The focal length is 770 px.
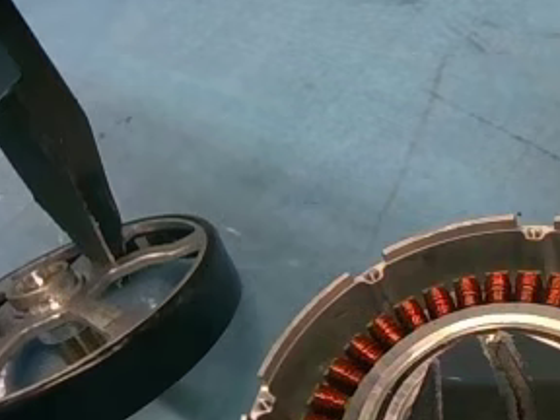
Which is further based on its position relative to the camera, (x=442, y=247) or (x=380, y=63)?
(x=380, y=63)

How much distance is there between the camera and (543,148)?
211 mm

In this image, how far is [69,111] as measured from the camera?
0.636ft

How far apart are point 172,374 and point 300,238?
0.068 m

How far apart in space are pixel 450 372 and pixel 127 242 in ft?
0.424

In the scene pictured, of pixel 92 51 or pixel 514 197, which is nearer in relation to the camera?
pixel 514 197

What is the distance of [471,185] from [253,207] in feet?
0.215

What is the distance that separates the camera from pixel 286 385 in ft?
0.486

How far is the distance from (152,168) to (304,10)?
8.7 centimetres

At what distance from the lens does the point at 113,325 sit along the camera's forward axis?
0.184 m

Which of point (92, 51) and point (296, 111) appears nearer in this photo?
point (296, 111)

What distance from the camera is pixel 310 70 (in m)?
0.274

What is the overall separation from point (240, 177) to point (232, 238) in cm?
2.5

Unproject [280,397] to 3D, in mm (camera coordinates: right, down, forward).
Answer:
(0, 36, 148)

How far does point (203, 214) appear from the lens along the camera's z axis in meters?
0.242

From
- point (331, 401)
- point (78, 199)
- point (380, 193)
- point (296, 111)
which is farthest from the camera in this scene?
point (296, 111)

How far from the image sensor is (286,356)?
14.8 centimetres

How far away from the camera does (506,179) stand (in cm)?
20.9

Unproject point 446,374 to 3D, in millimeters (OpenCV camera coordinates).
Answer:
(18, 18, 83)

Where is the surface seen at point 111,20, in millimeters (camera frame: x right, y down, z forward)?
(-69, -79, 348)

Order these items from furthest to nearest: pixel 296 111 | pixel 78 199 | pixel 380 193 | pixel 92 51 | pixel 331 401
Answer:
pixel 92 51 > pixel 296 111 > pixel 380 193 > pixel 78 199 > pixel 331 401

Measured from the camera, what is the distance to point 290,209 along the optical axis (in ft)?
0.755
